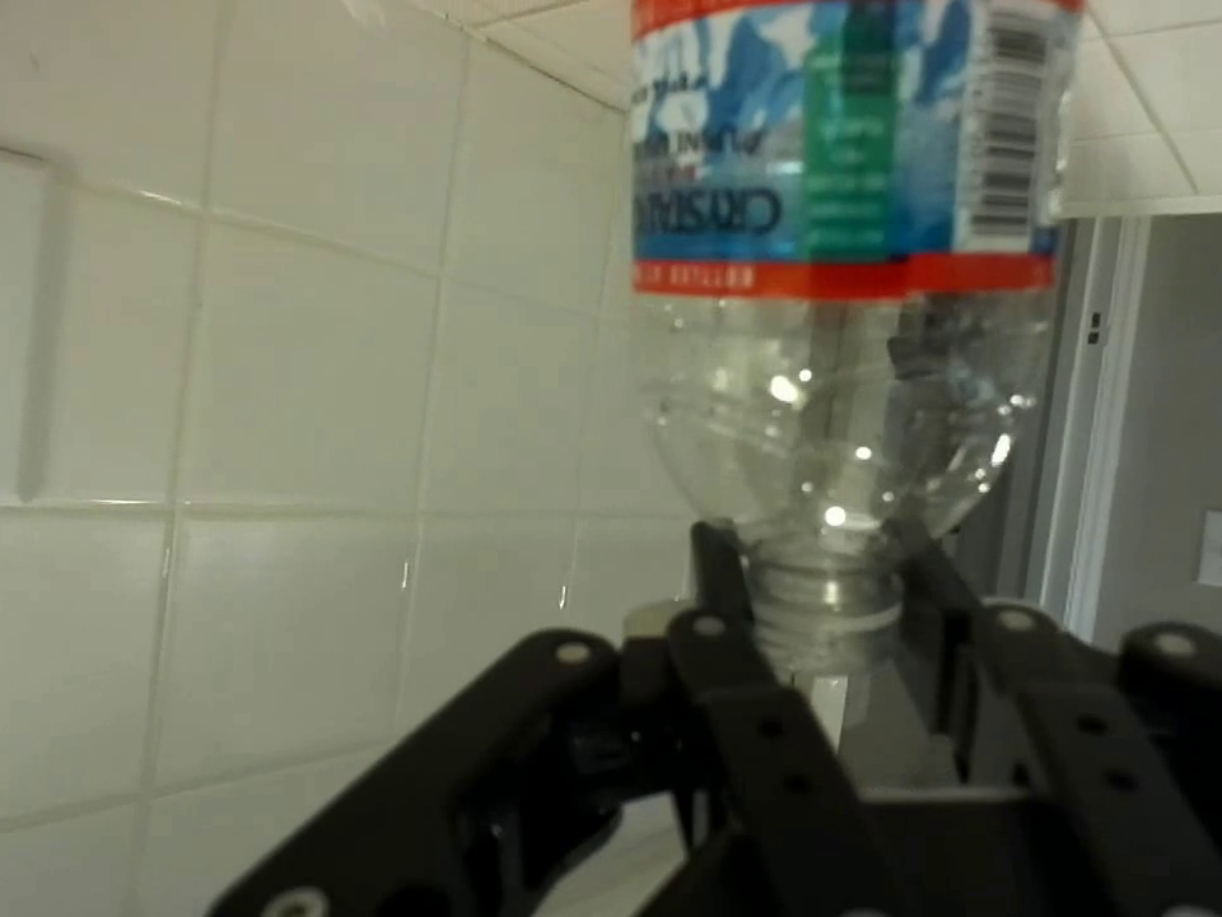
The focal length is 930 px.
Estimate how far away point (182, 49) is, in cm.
33.5
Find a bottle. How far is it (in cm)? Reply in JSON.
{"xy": [847, 119], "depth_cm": 10.9}
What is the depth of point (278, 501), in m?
0.387
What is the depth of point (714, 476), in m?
0.135
